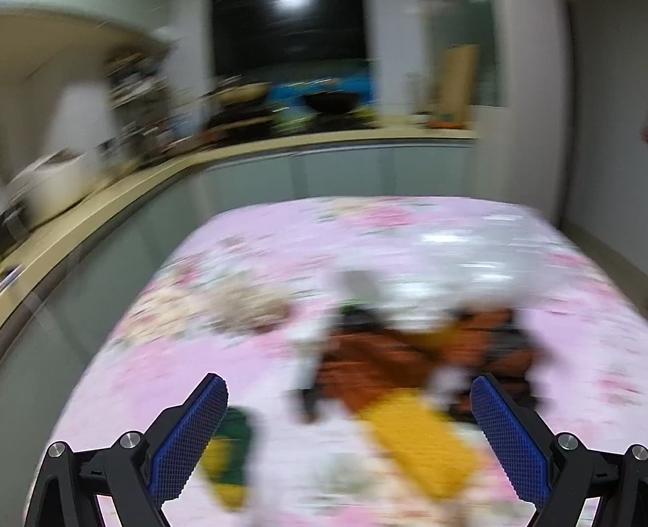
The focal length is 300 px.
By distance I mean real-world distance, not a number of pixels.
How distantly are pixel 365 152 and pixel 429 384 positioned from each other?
3.617 ft

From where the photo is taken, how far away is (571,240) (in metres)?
1.786

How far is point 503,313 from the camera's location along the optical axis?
0.572ft

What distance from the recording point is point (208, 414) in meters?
0.089

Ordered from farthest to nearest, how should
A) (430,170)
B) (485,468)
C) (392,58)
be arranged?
(392,58) → (430,170) → (485,468)

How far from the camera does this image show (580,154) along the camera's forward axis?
1.646 meters

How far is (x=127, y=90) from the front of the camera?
987 millimetres

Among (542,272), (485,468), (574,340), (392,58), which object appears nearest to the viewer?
(485,468)

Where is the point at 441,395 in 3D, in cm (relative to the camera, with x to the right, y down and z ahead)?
(8.6, 9.6, 19.8)

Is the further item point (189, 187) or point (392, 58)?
point (392, 58)

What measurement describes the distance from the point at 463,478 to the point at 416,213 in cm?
44.0

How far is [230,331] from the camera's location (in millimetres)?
292

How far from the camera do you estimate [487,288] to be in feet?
1.012

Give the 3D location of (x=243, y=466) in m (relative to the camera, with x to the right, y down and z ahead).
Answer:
(-0.056, 0.130, 0.162)

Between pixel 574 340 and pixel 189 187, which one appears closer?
pixel 574 340

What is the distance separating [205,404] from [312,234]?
15.41 inches

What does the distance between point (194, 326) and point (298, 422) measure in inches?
6.80

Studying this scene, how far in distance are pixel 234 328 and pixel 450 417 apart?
8.58 inches

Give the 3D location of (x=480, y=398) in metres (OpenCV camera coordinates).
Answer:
(0.057, 0.049, 0.093)

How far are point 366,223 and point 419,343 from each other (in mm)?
309

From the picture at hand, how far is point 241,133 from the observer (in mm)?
1343

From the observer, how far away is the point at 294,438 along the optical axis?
0.598 feet

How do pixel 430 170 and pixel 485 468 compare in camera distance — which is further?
pixel 430 170
